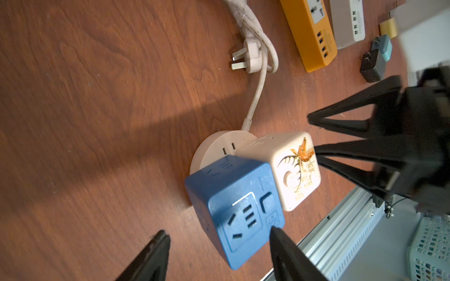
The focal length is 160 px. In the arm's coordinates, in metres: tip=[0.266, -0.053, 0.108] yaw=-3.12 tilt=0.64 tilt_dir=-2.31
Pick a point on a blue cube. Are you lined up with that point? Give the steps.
Blue cube: at (234, 209)
Where the gripper would land if lowered vertically: (215, 223)
Error right in the image ~ 0.014 m
Error up in the image ~ 0.007 m
Image right, in the arm's axes = (cos(yaw), sin(yaw)) = (cos(-3.12), sin(-3.12)) = (-1.000, -0.022)
Image up, in the arm's axes = (-sin(yaw), cos(yaw)) = (0.022, -1.000)
Move = error right * image right + error up * image up = 0.014 * (-1.000, -0.022) + 0.007 * (0.022, -1.000) = (-0.014, -0.007) m
New position = tip + move = (0.266, -0.053) + (-0.014, -0.007) = (0.252, -0.060) m
Distance to move = sqrt((-0.014)**2 + (-0.007)**2) = 0.016 m
Lined up (within 0.02 m)? 0.016 < 0.02, so yes
